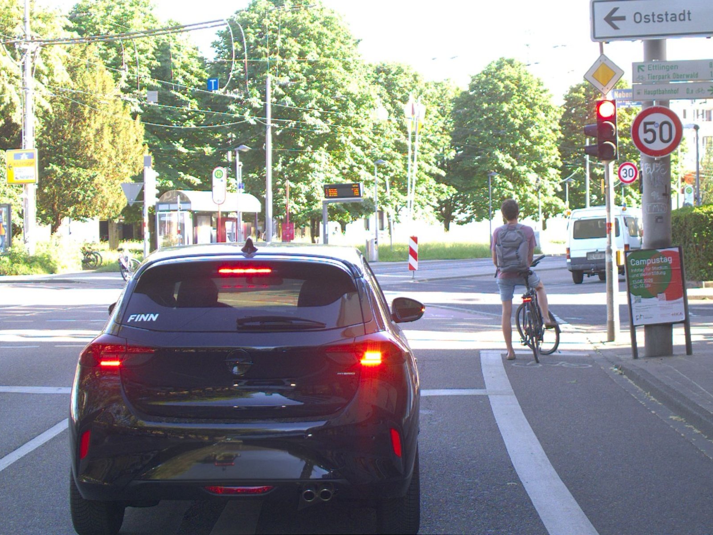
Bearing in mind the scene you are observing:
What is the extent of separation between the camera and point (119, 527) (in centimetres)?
729

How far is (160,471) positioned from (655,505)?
10.2ft

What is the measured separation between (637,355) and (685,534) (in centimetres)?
1105

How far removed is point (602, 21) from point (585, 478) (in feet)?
28.9

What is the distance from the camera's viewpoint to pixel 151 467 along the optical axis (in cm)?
701

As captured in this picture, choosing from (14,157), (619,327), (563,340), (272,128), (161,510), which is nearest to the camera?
(161,510)

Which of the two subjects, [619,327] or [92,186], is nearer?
[619,327]

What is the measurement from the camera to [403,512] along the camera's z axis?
282 inches

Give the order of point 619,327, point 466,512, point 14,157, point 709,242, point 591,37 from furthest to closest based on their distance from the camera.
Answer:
1. point 14,157
2. point 709,242
3. point 619,327
4. point 591,37
5. point 466,512

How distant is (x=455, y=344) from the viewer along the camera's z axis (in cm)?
2029

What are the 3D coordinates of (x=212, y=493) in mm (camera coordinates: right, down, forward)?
(-648, 1013, 6878)

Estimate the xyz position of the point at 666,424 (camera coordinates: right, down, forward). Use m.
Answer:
(2.44, 1.22, 12.05)

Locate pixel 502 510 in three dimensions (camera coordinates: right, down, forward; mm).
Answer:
(805, 1330, 8443)

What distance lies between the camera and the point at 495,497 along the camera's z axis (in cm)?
878

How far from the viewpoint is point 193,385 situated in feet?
22.9

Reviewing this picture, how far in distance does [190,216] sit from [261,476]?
52.8 m

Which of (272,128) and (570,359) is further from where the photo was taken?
(272,128)

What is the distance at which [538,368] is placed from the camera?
55.7ft

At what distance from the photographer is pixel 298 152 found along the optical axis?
75685mm

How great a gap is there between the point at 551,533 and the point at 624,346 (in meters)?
12.7

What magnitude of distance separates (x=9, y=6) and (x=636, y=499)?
58140mm

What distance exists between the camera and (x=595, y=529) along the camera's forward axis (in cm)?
790

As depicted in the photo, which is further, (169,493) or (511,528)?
(511,528)
